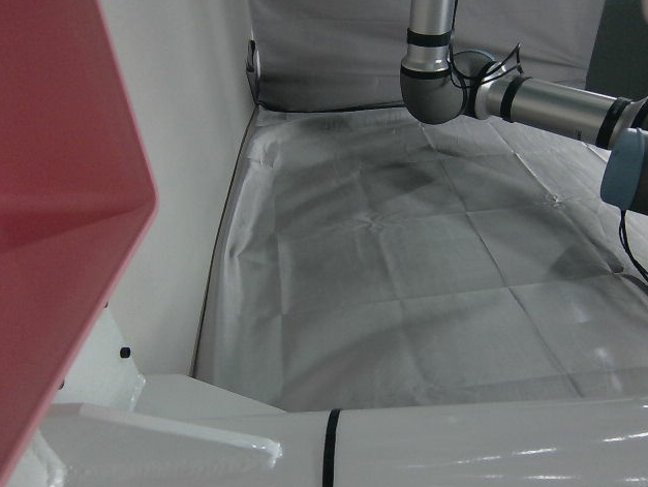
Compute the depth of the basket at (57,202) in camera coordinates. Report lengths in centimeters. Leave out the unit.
29.3
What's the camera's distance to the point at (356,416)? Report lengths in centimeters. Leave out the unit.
31.4
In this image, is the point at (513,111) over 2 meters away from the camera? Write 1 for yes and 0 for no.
0
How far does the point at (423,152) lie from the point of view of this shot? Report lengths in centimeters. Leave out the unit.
107.7
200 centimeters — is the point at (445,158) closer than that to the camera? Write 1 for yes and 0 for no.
1
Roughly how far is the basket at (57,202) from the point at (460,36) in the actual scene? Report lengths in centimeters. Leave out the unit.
117.5
